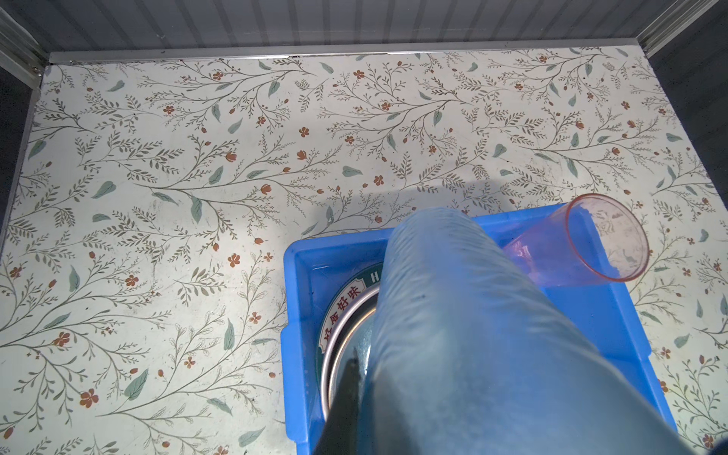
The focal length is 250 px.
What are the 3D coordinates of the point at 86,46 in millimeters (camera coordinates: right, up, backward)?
(-474, 288, -435)

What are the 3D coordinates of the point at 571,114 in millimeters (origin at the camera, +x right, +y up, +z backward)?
(381, 195, -471)

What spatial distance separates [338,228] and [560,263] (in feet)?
0.87

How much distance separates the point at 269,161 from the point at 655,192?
0.65 metres

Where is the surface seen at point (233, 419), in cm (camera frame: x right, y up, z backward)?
(-15.5, -21.2, -30.2)

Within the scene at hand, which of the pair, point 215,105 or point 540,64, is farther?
point 540,64

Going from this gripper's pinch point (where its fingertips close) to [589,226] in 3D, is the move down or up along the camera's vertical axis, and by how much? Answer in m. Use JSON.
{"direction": "up", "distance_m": 0.052}

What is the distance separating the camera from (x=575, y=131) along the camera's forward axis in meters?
0.46

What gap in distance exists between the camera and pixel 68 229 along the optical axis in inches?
13.45

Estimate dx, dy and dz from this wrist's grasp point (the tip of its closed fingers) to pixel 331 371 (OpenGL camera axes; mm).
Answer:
(-24, -53, -103)

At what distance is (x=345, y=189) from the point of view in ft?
1.29

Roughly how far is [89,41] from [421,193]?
60.4cm

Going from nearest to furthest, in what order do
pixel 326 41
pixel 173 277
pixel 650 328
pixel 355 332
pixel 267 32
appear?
pixel 355 332 < pixel 173 277 < pixel 650 328 < pixel 267 32 < pixel 326 41

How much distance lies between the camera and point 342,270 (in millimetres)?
353

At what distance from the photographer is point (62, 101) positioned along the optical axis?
39.0 centimetres

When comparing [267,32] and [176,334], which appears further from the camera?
[267,32]

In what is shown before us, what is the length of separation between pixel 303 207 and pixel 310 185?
35 mm

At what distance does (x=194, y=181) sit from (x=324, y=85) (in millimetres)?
253

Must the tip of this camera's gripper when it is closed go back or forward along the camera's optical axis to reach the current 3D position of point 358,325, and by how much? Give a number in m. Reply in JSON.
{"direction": "forward", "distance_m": 0.107}

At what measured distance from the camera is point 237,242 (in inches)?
14.07

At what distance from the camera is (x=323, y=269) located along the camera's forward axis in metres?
0.35

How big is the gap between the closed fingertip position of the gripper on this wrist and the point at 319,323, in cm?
24.6

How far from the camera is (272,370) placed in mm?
319

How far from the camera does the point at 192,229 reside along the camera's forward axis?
35.6 cm

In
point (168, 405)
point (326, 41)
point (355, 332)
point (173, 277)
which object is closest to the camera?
point (355, 332)

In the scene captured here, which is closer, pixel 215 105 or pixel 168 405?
pixel 168 405

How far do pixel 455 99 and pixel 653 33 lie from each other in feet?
1.66
